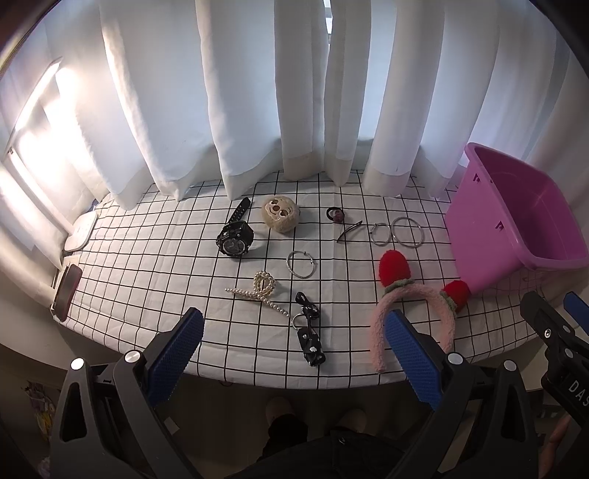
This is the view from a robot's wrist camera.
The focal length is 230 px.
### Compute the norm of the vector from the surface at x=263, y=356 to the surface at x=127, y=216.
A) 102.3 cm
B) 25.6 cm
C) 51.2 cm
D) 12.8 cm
C

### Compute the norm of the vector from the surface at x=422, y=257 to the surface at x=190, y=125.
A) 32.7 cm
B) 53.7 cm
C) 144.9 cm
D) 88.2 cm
B

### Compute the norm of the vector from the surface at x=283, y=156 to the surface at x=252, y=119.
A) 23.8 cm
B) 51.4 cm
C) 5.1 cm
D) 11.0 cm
D

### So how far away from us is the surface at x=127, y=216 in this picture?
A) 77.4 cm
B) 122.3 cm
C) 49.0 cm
C

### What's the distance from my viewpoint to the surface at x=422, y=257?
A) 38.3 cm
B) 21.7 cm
A

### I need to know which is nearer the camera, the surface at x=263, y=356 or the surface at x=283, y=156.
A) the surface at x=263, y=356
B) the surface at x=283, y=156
A

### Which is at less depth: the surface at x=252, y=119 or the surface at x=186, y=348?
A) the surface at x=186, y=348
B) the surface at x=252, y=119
A

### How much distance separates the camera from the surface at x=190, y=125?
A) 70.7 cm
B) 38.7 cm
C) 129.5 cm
B

